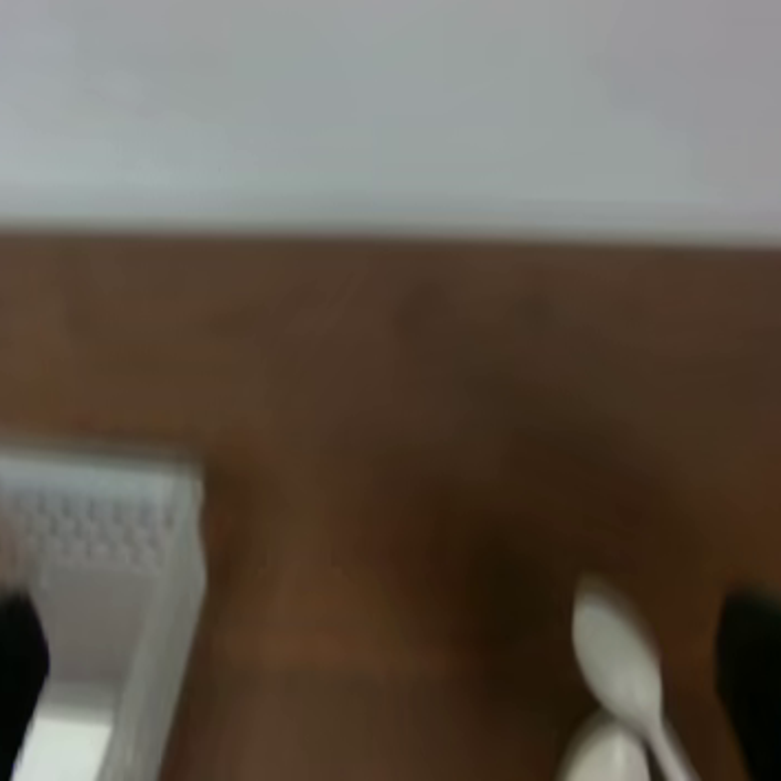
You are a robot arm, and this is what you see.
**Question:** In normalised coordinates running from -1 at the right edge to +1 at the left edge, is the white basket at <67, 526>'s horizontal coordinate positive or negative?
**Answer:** positive

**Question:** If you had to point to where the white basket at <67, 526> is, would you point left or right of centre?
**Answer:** left

